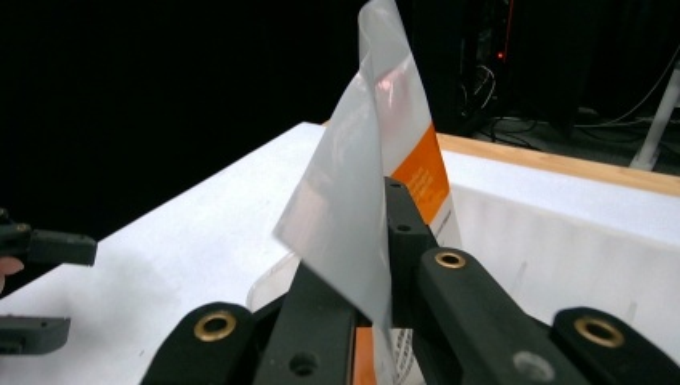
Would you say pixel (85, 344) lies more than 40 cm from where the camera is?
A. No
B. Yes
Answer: A
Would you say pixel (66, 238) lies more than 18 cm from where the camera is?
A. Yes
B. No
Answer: A
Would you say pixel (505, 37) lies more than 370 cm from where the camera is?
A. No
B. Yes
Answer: A
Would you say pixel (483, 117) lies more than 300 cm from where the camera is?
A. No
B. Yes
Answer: A
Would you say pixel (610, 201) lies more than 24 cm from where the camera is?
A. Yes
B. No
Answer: A
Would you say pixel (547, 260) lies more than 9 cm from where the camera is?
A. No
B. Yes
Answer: B
